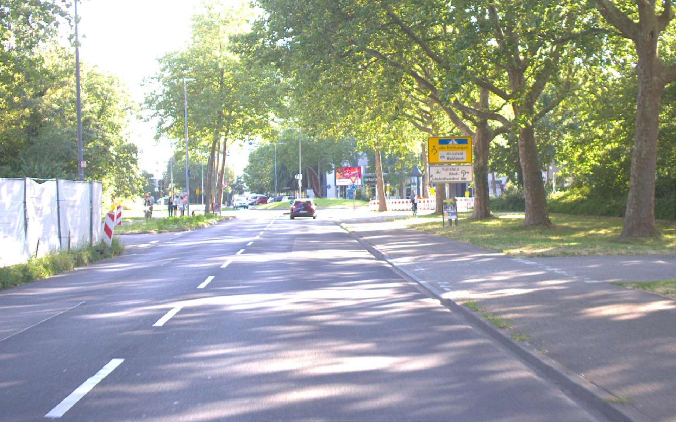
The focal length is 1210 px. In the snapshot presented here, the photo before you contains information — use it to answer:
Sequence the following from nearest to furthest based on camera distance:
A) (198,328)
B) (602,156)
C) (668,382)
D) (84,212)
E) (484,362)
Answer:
(668,382), (484,362), (198,328), (84,212), (602,156)

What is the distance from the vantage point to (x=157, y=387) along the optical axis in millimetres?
10698

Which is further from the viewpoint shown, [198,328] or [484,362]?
[198,328]

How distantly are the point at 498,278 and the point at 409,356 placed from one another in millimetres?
11241

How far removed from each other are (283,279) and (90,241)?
8.38 metres

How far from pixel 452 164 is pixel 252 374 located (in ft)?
132

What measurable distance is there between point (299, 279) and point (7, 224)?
5.84 meters

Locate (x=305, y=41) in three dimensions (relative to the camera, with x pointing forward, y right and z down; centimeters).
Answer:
(4685, -116, -638)

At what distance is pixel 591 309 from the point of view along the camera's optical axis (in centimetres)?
1687

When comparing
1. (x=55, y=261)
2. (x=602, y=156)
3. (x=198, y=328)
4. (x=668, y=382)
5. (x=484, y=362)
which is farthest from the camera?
(x=602, y=156)

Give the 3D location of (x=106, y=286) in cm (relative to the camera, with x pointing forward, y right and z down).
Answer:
(2408, -458, 159)

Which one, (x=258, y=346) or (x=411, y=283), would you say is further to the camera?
(x=411, y=283)

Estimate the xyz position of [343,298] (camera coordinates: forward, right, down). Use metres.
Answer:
(19.96, 0.12, 1.50)

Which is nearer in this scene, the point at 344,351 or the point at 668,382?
the point at 668,382

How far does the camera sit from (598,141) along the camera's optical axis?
71364 mm

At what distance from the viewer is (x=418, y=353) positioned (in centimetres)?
1298

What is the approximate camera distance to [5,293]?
2118 cm

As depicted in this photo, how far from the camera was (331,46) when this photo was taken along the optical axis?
44.8 meters

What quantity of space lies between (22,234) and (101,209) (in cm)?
785

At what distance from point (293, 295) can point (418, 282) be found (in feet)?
14.4

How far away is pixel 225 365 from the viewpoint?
39.5 feet

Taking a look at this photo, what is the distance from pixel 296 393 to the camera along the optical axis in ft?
33.7

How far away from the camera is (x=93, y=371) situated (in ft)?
39.1
